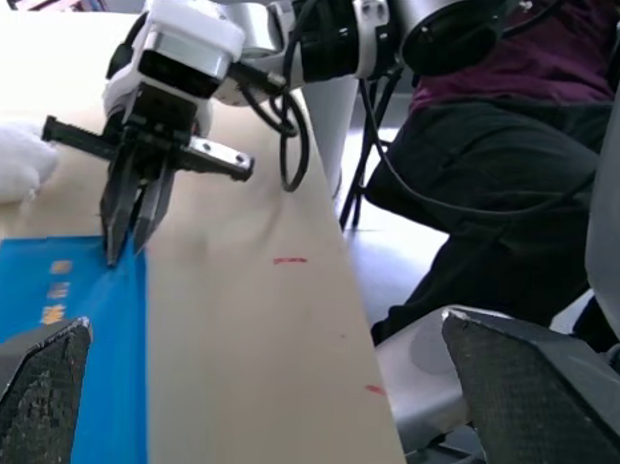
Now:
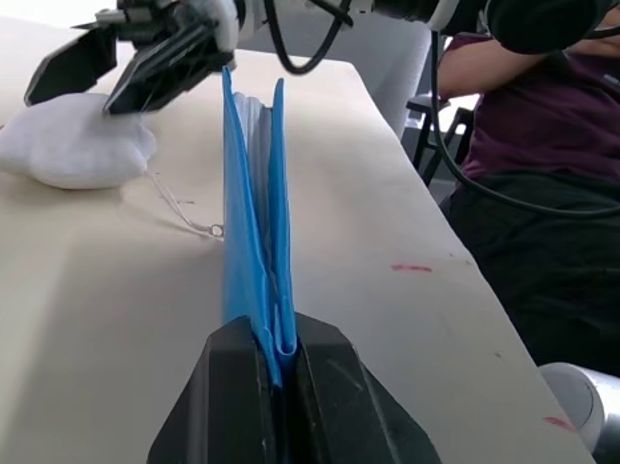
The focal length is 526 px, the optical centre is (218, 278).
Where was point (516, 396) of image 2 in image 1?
[348, 372]
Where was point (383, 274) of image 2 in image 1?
[265, 270]
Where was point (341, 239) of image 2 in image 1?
[235, 239]
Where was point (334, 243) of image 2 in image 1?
[228, 243]
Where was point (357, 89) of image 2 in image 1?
hidden
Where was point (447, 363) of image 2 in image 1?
[301, 349]
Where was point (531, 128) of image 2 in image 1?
hidden
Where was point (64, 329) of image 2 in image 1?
out of view
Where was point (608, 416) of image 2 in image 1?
hidden
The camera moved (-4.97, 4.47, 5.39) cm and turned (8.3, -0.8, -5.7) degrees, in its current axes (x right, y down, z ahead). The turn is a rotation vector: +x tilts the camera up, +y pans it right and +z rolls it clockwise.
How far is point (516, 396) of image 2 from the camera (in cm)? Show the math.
Match in image 1: (348, 372)
Lens distortion: small
Without the rotation = (348, 372) rotated by (-8.3, 0.8, 5.7) degrees = (347, 467)
Disparity in x = 347 − 516 = -169 px
Pixels from centre = 347 − 218 = 129 px
Depth = (focal length × move right − pixels from centre × move ahead) ÷ disparity = (526 × (-4.97) − 129 × 5.39) ÷ (-169) = (-2614.22 − 695.31) ÷ (-169) = -3309.53 ÷ (-169) = 19.6 cm
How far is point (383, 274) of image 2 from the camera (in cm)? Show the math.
Match in image 1: (265, 270)
Lens distortion: small
Without the rotation = (265, 270) rotated by (-8.3, 0.8, 5.7) degrees = (270, 352)
Disparity in x = 270 − 383 = -113 px
Pixels from centre = 270 − 218 = 52 px
Depth = (focal length × move right − pixels from centre × move ahead) ÷ disparity = (526 × (-4.97) − 52 × 5.39) ÷ (-113) = (-2614.22 − 280.28) ÷ (-113) = -2894.5 ÷ (-113) = 25.6 cm
